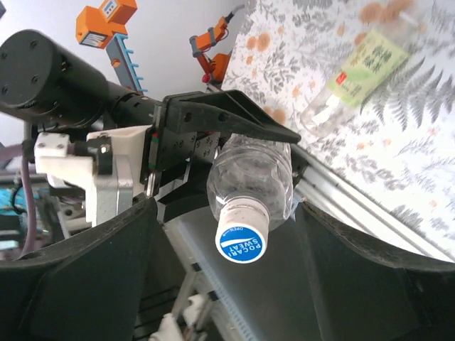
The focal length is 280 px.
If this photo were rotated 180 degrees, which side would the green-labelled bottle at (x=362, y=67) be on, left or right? left
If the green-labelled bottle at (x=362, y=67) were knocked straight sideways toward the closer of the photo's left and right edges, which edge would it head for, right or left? right
